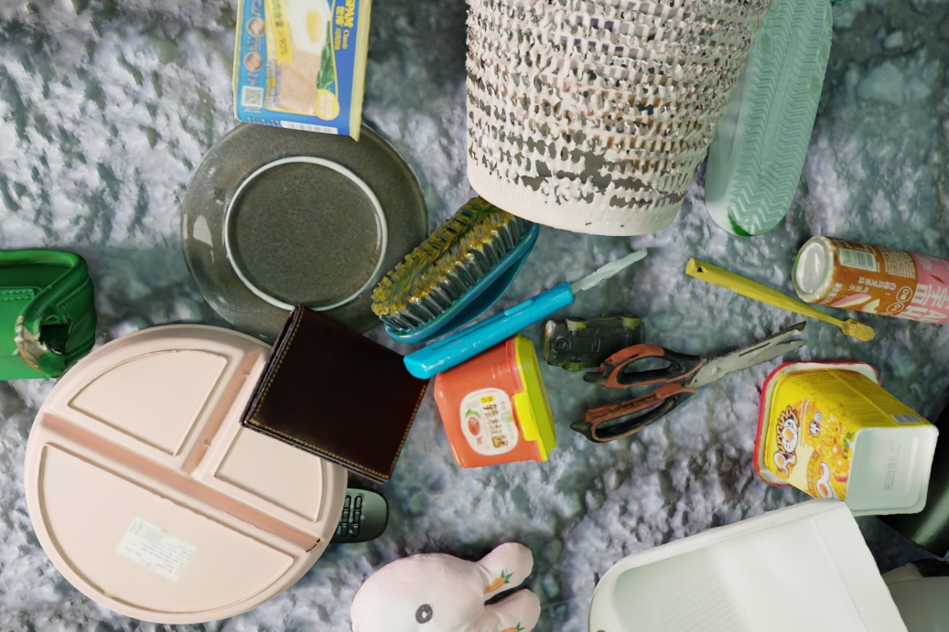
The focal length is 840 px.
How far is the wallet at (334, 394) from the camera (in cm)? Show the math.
Opposite edges: (266, 362), (411, 424)
Real span parallel to the image plane ≈ 11.7 cm
Span in pixels = √((411 − 266)² + (424 − 362)²) = 158 px
Depth = focal length × real span / span in pixels = 840 × 11.7 / 158 = 62.2 cm
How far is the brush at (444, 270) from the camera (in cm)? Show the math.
Opposite edges: (388, 334), (520, 218)
Real span parallel to the image plane ≈ 13.2 cm
Span in pixels = √((520 − 388)² + (334 − 218)²) = 176 px
Depth = focal length × real span / span in pixels = 840 × 13.2 / 176 = 63.0 cm
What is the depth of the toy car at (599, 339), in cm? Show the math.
Opposite edges: (542, 345), (644, 339)
Real span parallel to the image plane ≈ 8.3 cm
Span in pixels = √((644 − 542)² + (345 − 339)²) = 102 px
Depth = focal length × real span / span in pixels = 840 × 8.3 / 102 = 68.4 cm
